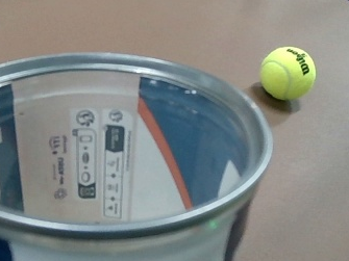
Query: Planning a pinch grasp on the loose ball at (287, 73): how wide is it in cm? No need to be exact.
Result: 7
